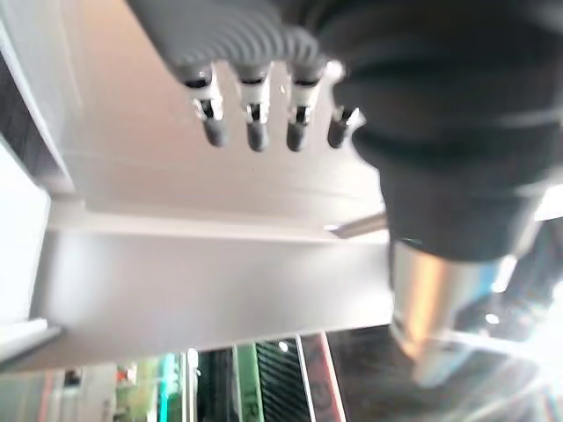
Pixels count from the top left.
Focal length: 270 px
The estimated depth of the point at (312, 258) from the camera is 38.3 in.
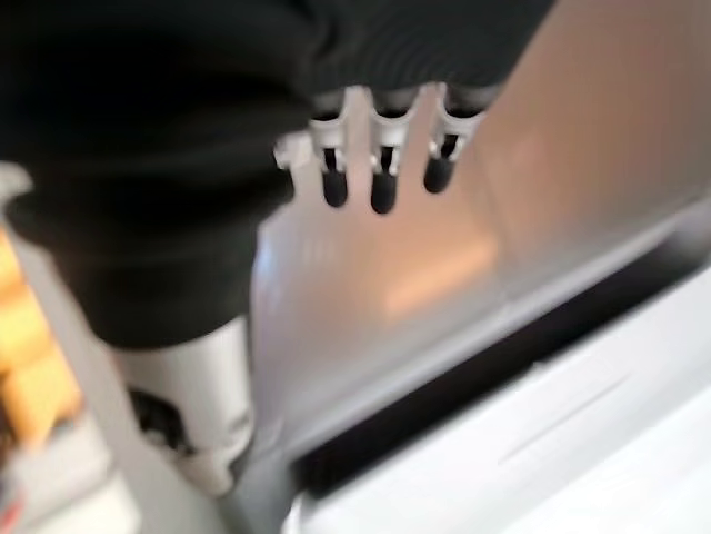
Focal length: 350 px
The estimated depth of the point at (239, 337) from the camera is 3.8 in.
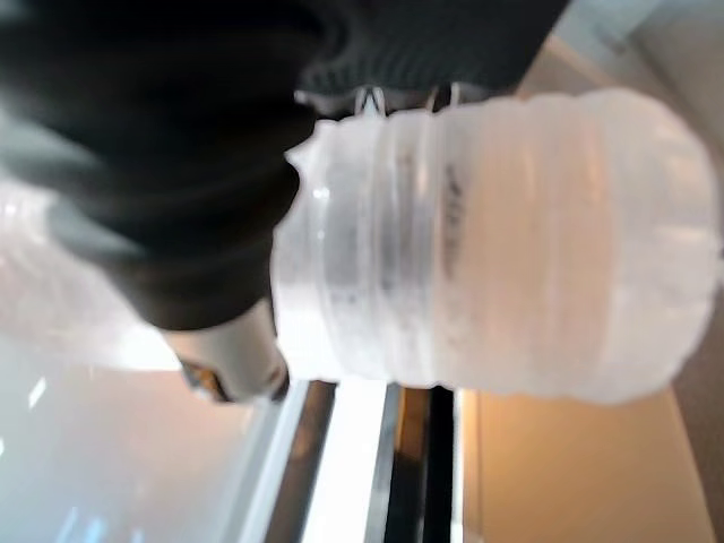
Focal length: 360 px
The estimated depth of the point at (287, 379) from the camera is 4.3 in.
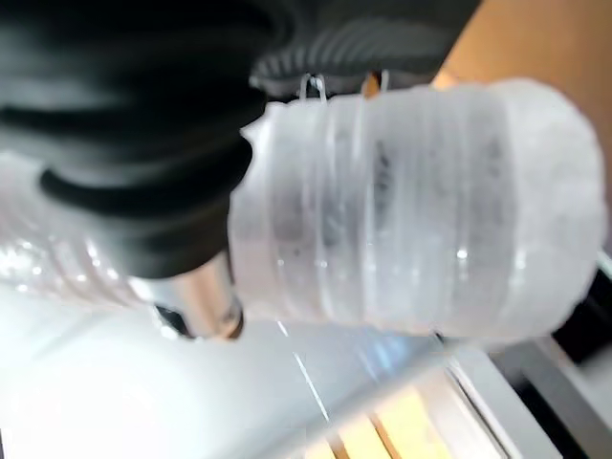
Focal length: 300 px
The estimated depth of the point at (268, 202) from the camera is 3.5 in.
